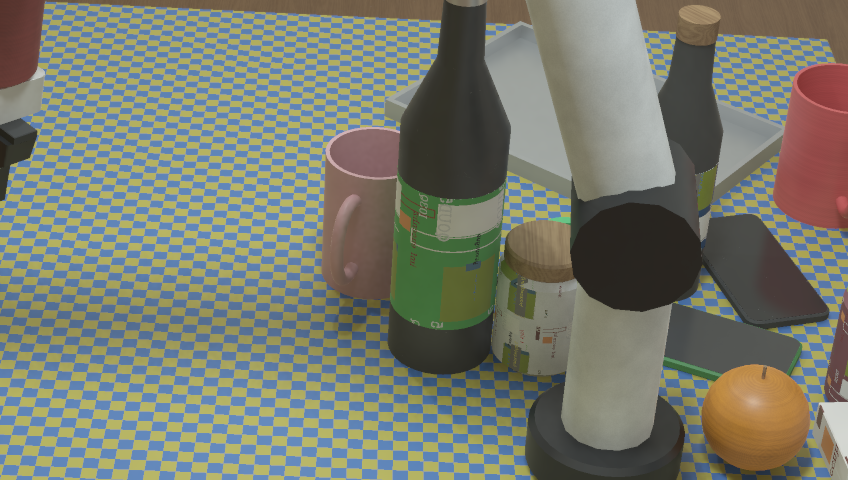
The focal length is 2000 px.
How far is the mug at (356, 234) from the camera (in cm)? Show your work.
Real size: about 12.8 cm
Opposite edges: (353, 296), (363, 127)
Size in pixels = sqrt((363 - 353)^2 + (296 - 127)^2) = 169 px
Distance from the camera = focal length * real size / size in pixels = 2000 * 12.8 / 169 = 151.5 cm
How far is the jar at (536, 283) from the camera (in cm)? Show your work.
Real size: about 11.1 cm
Opposite edges: (528, 374), (543, 220)
Size in pixels = sqrt((543 - 528)^2 + (374 - 220)^2) = 155 px
Distance from the camera = focal length * real size / size in pixels = 2000 * 11.1 / 155 = 143.2 cm
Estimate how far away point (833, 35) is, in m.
3.407
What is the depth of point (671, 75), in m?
1.448
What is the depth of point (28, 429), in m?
1.361
